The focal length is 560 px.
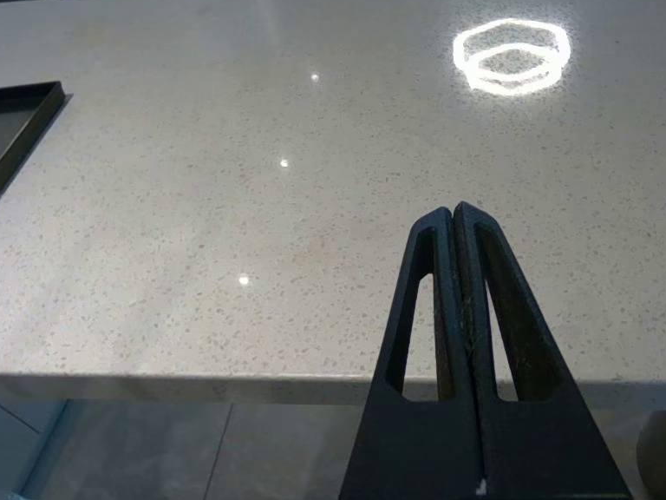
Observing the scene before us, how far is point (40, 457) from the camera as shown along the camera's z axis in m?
1.245

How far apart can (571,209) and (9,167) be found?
0.506 m

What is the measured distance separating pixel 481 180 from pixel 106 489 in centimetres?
112.0

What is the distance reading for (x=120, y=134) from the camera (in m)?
0.572

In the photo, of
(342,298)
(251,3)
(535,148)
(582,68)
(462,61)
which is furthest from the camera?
(251,3)

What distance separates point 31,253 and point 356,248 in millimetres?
268

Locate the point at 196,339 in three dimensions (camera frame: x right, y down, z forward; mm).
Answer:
(-89, 60, 383)

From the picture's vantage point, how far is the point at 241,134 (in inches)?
20.83

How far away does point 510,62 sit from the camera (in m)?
0.522

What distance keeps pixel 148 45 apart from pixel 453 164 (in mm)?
438

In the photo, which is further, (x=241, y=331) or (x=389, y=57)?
(x=389, y=57)

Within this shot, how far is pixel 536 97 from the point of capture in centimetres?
47.8

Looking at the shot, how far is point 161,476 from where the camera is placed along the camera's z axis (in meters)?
1.201

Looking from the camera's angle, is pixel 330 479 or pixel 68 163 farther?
pixel 330 479

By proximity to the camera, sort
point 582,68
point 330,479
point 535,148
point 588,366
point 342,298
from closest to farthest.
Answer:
point 588,366 < point 342,298 < point 535,148 < point 582,68 < point 330,479

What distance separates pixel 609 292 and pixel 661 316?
34 millimetres

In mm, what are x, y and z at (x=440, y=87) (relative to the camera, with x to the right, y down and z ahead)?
(103, -154, 517)

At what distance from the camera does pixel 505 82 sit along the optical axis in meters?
0.503

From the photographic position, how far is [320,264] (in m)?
0.402

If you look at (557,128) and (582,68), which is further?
(582,68)

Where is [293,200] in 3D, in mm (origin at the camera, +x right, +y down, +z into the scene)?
(-30, -39, 454)

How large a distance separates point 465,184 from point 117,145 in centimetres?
33.8

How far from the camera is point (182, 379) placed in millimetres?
369
